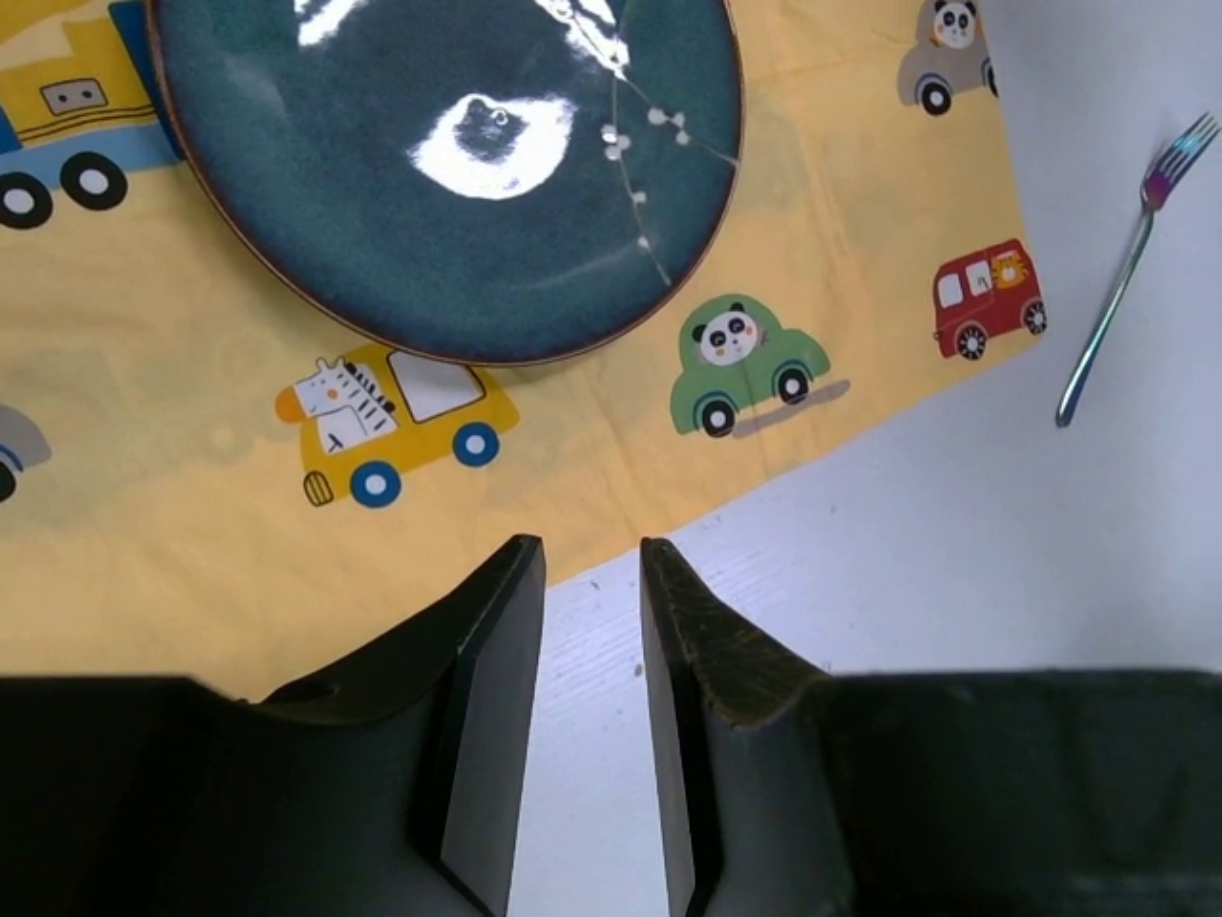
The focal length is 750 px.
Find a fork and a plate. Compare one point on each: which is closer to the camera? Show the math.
Fork: pixel (1127, 268), depth ~ 45.6 cm
Plate: pixel (442, 172), depth ~ 28.2 cm
Comparison: 28.2 < 45.6
Answer: plate
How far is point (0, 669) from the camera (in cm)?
24.5
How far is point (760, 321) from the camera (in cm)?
35.2
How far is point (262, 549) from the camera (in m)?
0.274
